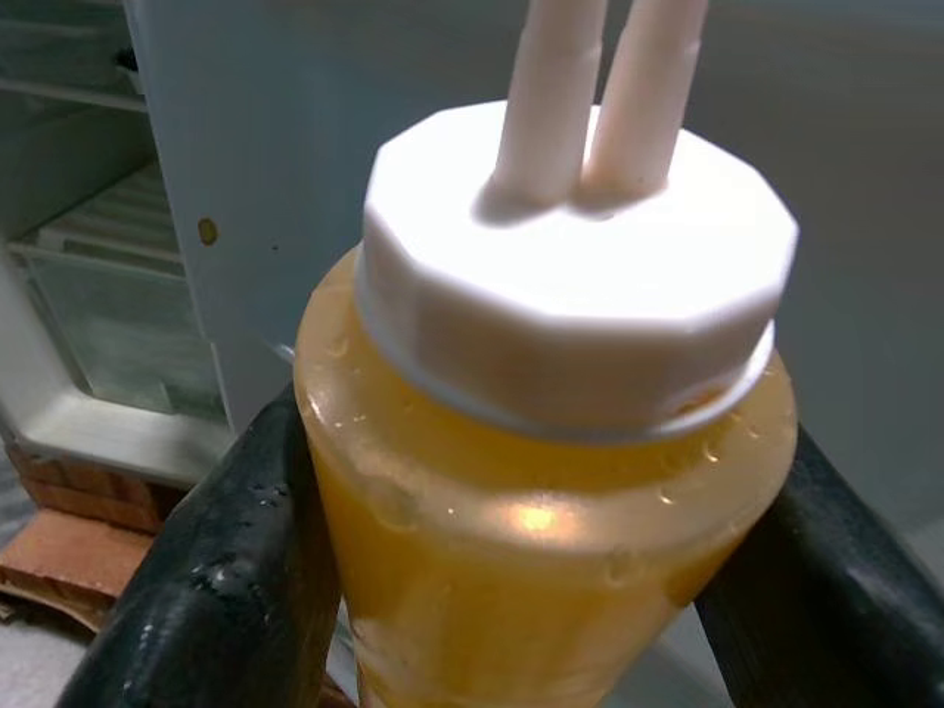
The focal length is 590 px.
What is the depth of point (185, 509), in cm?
6.1
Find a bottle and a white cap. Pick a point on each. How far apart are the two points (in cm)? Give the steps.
Bottle: at (496, 460), depth ≈ 5.6 cm
White cap: at (565, 320), depth ≈ 5.2 cm
Offset across the image ≈ 1.4 cm
Depth offset = 5.6 - 5.2 = 0.4 cm
Straight-line distance = √(offset across the image² + depth offset²) = √(1.4² + 0.4²) = 1.5 cm
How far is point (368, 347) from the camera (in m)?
0.061
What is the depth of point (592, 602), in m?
0.056
